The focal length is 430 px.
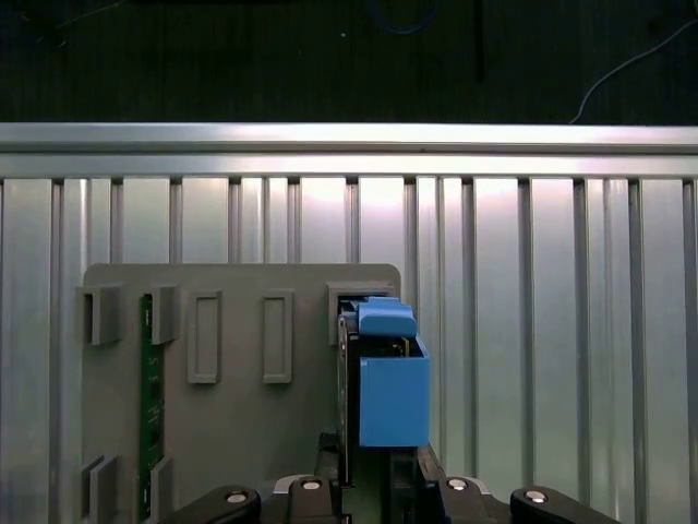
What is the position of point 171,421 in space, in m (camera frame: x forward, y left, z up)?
(0.278, 0.116, -0.100)

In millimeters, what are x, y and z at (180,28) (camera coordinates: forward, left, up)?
(1099, 435, 613)

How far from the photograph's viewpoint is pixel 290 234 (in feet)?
0.958

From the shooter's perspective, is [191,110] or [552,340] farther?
[191,110]

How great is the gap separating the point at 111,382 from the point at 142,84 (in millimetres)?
1054

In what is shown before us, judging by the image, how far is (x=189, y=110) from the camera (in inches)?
43.30

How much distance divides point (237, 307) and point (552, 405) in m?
0.225

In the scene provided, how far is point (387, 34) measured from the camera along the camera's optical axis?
1120 mm

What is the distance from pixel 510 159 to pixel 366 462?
24.0 cm

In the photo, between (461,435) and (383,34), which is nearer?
(461,435)

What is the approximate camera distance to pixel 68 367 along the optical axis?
28.3 centimetres

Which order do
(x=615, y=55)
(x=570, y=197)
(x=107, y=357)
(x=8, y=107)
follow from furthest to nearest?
(x=615, y=55) > (x=8, y=107) > (x=570, y=197) > (x=107, y=357)

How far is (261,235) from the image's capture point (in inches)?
11.45

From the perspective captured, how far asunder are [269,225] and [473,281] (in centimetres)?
14.4

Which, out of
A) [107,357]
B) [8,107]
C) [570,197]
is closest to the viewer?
[107,357]

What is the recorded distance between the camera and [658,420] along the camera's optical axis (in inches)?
11.72

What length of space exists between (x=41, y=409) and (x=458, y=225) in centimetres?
30.5

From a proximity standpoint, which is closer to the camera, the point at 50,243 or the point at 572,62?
the point at 50,243

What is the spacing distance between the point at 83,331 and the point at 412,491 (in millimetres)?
222

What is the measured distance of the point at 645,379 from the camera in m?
0.297

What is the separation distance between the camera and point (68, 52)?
109.6cm

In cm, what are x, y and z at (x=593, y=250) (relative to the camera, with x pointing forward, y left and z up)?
(29.9, -17.1, 1.2)

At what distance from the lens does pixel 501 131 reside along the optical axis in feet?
0.973
